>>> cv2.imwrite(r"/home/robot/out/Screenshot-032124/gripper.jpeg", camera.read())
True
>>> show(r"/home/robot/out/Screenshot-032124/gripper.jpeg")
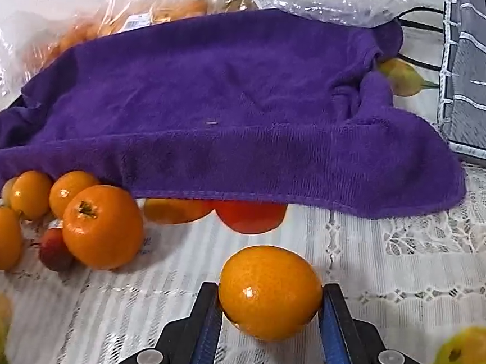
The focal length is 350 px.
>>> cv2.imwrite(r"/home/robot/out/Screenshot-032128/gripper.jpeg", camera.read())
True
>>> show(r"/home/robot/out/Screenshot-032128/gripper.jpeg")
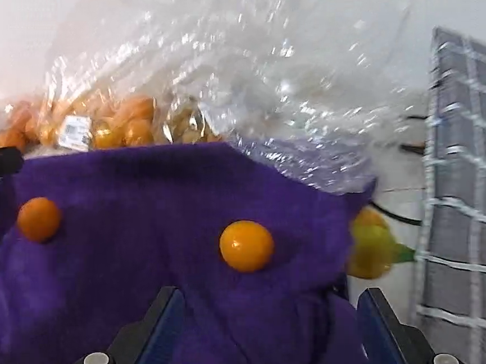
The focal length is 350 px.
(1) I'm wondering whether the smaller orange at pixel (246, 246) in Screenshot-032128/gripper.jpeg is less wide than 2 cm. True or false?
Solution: false
